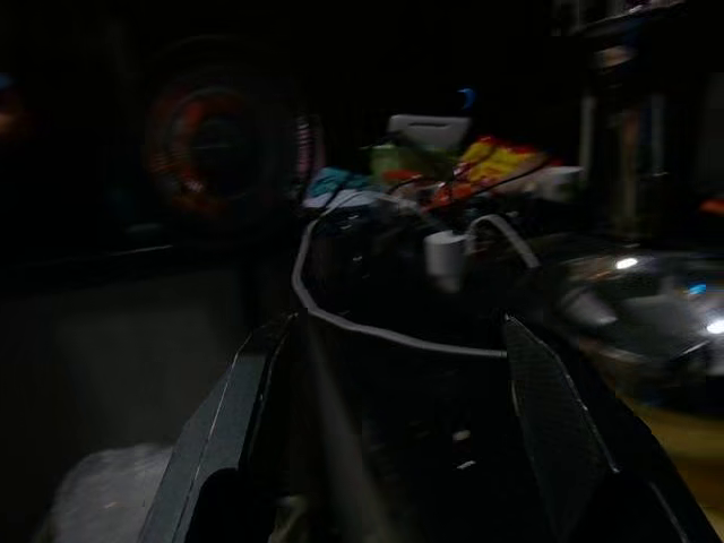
As the crow flies, the surface at <666, 171> to the surface at <311, 140> is 524 mm.
The surface at <655, 342> sits 224 mm from the camera.
Seen from the camera, the surface at <666, 171> lies at a depth of 446 mm.
Looking at the surface at <479, 195> and the surface at <706, 203>, what sits nearer the lens is the surface at <706, 203>.
When the surface at <618, 128> and the surface at <311, 140> are compared by camera distance, the farther is the surface at <311, 140>.
The image puts the surface at <120, 449> at a depth of 903 mm.
Taking depth into account, the surface at <479, 195> and the surface at <706, 203> are 324 mm apart.
